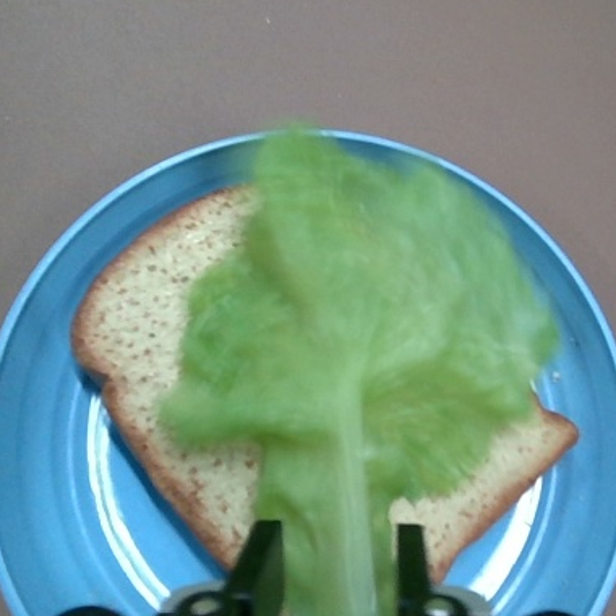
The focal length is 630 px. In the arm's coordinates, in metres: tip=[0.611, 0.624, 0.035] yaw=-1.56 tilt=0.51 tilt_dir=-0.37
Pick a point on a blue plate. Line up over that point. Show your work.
Blue plate: pixel (78, 532)
Spot straight below the gripper: (342, 561)
Error right in the picture ≈ -0.071 m
Error up in the picture ≈ 0.009 m
Picture right, in the arm's axes = (cos(yaw), sin(yaw)) = (cos(-1.56), sin(-1.56)) = (0.011, -1.000)
Picture up, in the arm's axes = (-sin(yaw), cos(yaw)) = (1.000, 0.011)
Move = error right * picture right + error up * picture up = -0.071 * (0.011, -1.000) + 0.009 * (1.000, 0.011) = (0.008, 0.071) m
New position = tip + move = (0.611, 0.624) + (0.008, 0.071) = (0.619, 0.695) m
Length of the move = sqrt(0.008^2 + 0.071^2) = 0.071 m
Lined up already (within 0.02 m)? 0.071 >= 0.02, so no
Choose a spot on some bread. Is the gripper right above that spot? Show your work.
Bread: pixel (128, 323)
Spot straight below the gripper: (342, 561)
Error right in the picture ≈ -0.063 m
Error up in the picture ≈ 0.070 m
Picture right, in the arm's axes = (cos(yaw), sin(yaw)) = (cos(-1.56), sin(-1.56)) = (0.011, -1.000)
Picture up, in the arm's axes = (-sin(yaw), cos(yaw)) = (1.000, 0.011)
Move = error right * picture right + error up * picture up = -0.063 * (0.011, -1.000) + 0.070 * (1.000, 0.011) = (0.069, 0.064) m
New position = tip + move = (0.611, 0.624) + (0.069, 0.064) = (0.680, 0.688) m
Length of the move = sqrt(0.069^2 + 0.064^2) = 0.094 m
Lined up (within 0.02 m)? 0.094 >= 0.02, so no
